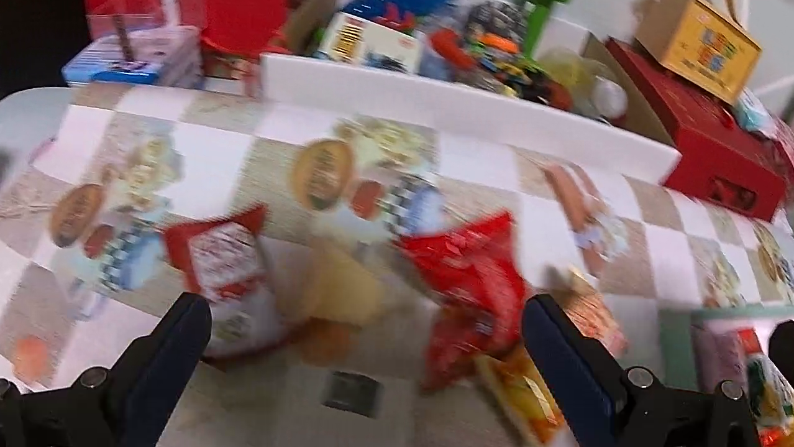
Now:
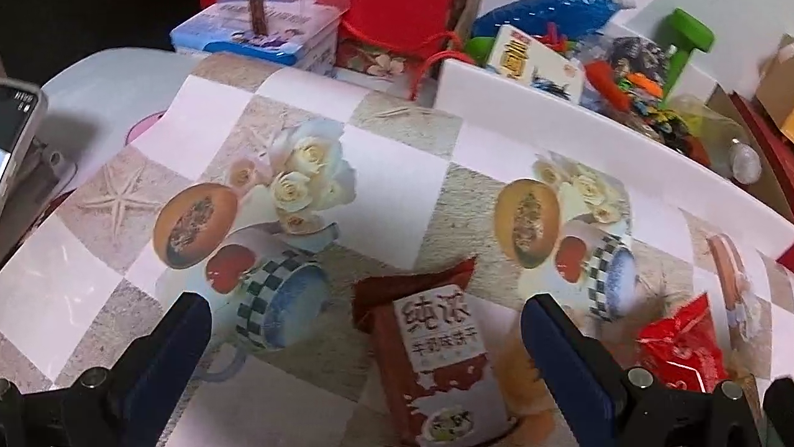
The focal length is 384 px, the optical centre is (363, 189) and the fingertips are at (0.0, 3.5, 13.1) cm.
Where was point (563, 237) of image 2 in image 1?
[358, 182]
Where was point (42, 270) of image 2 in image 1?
out of view
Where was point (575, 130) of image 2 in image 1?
[393, 94]
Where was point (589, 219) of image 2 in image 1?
[386, 164]
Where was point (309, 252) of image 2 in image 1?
[150, 221]
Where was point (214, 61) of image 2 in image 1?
[87, 90]
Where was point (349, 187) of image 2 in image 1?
[178, 169]
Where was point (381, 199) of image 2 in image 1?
[201, 174]
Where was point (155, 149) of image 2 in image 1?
[48, 166]
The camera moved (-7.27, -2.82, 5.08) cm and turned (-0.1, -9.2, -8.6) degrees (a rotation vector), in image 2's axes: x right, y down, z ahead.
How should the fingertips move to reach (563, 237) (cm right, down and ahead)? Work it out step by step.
Match in image 1: (358, 182)
Lens distortion: too large to triangulate
Depth by eye: about 18.6 cm
Right of the camera: about 10.8 cm
Down from the camera: about 2.6 cm
Offset = (right, down, depth) - fingertips = (10.8, 2.6, 18.6) - (0.0, 3.5, 13.1) = (10.8, -0.9, 5.5) cm
Between the fingers? no
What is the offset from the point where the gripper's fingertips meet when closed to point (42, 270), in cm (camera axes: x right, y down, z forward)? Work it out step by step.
Match in image 1: out of view, so can't triangulate
Depth by eye: about 13.6 cm
Right of the camera: about -15.8 cm
Down from the camera: about 3.9 cm
Offset = (right, down, depth) - fingertips = (-15.8, 3.9, 13.6) - (0.0, 3.5, 13.1) = (-15.8, 0.4, 0.5) cm
Between the fingers? no
